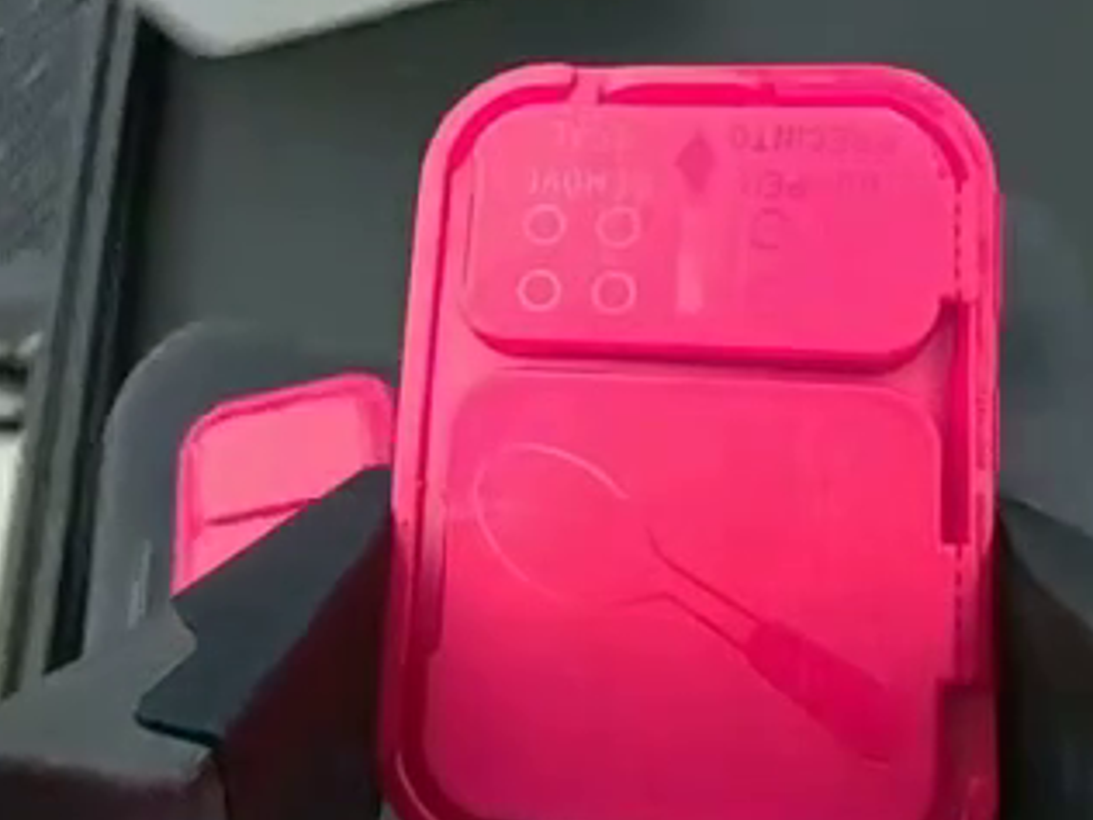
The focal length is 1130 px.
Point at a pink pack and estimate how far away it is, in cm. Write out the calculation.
Location: (690, 704)
Endpoints: (397, 489), (992, 493)
Size in pixels = √((992 − 397)² + (493 − 489)²) = 595 px
Actual size ≈ 4.6 cm
Depth = focal length × actual size / size in pixels = 1130 × 4.6 / 595 = 8.7 cm
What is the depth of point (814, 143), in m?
0.087
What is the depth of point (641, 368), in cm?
8.7
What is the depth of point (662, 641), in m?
0.083
